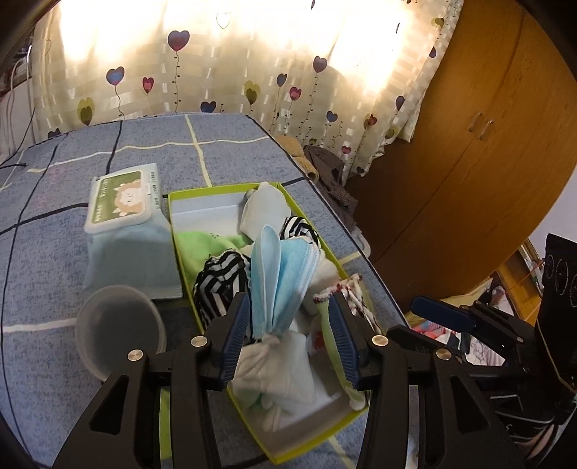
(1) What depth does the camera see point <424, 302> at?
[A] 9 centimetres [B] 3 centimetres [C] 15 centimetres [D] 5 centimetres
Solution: C
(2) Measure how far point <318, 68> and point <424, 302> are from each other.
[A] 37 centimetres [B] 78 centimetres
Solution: B
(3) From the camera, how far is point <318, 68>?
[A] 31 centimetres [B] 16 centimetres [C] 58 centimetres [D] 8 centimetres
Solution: C
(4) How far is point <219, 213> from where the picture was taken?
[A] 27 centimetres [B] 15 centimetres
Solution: A
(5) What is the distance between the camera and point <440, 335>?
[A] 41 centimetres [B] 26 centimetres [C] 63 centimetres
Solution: C
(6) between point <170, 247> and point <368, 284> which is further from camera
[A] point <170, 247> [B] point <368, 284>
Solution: B
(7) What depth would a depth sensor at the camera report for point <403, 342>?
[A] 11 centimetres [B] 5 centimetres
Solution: A
